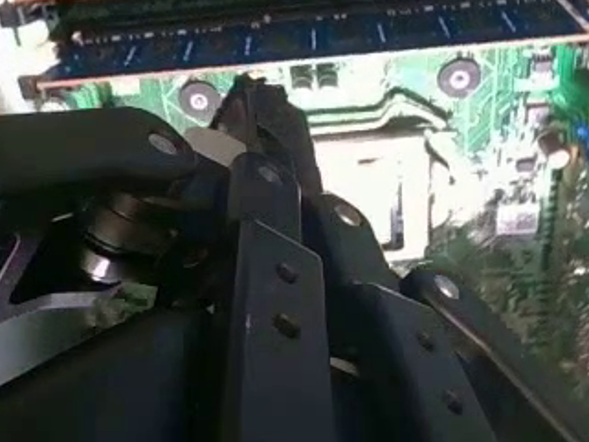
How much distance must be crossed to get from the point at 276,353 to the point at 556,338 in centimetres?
19.4

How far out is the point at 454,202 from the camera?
0.231 m

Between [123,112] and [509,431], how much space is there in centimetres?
7.3

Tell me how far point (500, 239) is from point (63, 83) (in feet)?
0.480

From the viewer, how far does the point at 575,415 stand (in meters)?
0.102

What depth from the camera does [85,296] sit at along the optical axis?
10.1cm

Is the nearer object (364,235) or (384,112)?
(364,235)

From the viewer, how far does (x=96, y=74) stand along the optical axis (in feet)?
0.565

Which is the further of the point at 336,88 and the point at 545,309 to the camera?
the point at 545,309

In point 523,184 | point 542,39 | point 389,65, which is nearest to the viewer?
point 542,39

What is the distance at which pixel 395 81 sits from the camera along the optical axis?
20.7 centimetres

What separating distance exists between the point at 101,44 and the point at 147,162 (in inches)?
3.47

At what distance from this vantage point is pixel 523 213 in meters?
0.235

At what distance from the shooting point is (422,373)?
8.7 centimetres

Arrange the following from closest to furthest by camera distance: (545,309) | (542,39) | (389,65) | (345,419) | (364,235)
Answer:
(345,419)
(364,235)
(542,39)
(389,65)
(545,309)

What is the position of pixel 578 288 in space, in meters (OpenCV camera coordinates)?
(0.082, 0.019, 0.220)

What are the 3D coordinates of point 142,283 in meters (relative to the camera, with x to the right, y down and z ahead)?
(-0.023, 0.009, 0.110)

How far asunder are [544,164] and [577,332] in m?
0.051

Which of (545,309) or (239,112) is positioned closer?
(239,112)

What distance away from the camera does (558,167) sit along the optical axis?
8.40 inches

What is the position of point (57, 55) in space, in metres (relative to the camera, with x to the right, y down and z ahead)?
(-0.062, -0.043, 0.182)

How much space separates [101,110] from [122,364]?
0.046m

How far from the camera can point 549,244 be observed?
0.797 ft
